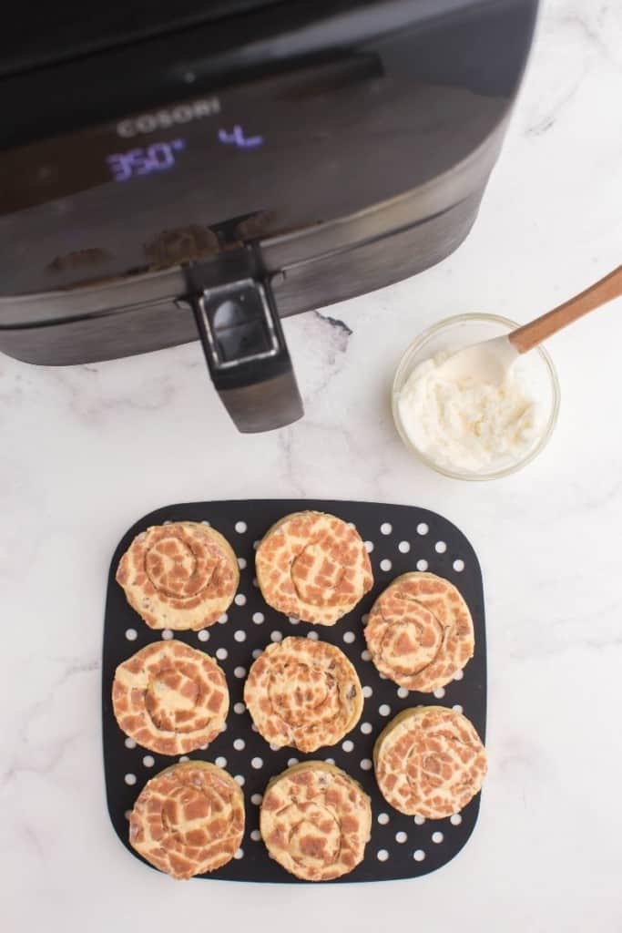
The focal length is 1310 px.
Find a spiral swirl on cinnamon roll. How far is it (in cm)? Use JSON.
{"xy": [420, 631], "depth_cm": 72.8}
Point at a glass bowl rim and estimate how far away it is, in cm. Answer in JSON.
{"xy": [400, 383], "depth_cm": 73.0}
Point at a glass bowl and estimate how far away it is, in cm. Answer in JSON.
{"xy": [457, 341], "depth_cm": 73.5}
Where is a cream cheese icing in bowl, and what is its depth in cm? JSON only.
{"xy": [473, 404], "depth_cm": 71.8}
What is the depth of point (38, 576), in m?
0.752
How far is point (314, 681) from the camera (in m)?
0.731
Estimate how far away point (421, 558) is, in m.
0.743
